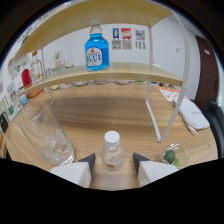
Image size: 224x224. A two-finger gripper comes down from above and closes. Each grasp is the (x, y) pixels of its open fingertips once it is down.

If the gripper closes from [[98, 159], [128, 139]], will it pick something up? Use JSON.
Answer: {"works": true}

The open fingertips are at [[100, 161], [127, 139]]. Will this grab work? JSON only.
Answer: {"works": true}

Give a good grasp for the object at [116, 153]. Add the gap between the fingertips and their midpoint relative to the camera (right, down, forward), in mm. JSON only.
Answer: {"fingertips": [[92, 152], [132, 149]], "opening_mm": 57, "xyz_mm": [1, 55, 114]}

